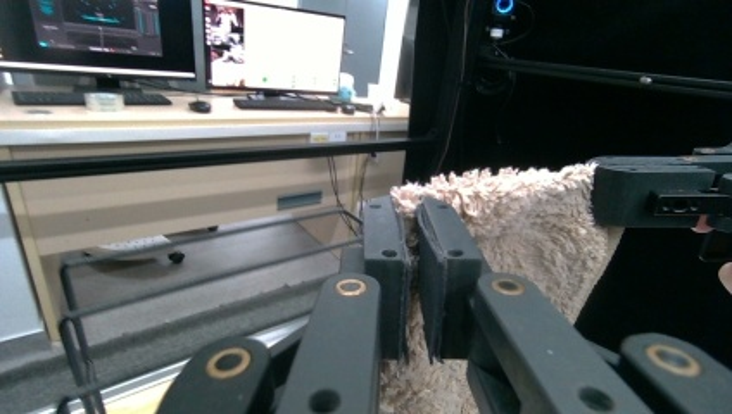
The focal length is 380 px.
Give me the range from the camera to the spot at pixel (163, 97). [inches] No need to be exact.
55 in

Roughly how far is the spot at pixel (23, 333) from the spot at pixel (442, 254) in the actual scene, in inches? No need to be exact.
62 in

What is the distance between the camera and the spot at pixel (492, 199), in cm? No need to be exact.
13 cm

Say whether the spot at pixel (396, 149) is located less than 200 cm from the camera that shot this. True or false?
true

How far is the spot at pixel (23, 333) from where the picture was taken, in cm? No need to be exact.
116 cm

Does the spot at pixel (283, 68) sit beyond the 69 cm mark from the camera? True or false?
true

